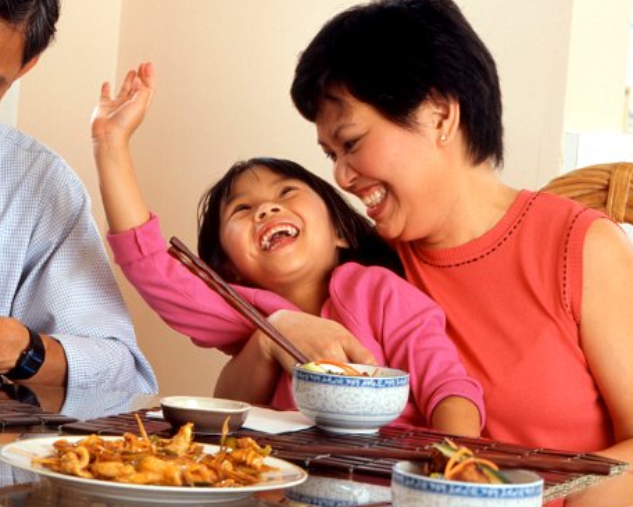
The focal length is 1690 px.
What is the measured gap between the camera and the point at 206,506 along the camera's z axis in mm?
1367

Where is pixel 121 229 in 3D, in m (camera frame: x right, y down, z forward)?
(-0.26, -0.03, 2.25)

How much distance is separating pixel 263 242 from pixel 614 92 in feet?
2.55

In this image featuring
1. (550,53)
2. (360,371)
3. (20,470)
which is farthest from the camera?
(550,53)

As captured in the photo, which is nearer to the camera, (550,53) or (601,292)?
(601,292)

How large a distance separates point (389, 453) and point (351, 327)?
495 millimetres

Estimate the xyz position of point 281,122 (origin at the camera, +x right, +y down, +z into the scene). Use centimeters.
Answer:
(-6, -22, 283)

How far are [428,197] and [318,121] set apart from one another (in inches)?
7.0

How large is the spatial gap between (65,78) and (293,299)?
2.77ft

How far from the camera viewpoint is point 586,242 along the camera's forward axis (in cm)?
208

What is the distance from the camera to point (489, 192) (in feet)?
7.18

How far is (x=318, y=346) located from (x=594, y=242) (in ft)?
1.26

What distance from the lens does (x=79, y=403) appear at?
1853 millimetres

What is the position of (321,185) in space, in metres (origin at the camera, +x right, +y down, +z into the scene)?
(0.01, -0.09, 2.32)

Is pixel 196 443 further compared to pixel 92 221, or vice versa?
pixel 92 221

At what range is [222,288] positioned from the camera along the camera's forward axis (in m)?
1.88

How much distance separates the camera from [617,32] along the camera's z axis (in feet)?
8.72

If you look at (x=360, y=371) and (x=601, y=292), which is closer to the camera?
(x=360, y=371)

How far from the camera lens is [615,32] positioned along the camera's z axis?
2.66m

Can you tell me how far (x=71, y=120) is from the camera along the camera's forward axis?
2.91 meters

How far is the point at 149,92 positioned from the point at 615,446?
0.78 metres

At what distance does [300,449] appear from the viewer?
1.59 metres

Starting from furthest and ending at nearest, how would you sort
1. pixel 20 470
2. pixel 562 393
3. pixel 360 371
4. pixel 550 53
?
pixel 550 53 → pixel 562 393 → pixel 360 371 → pixel 20 470
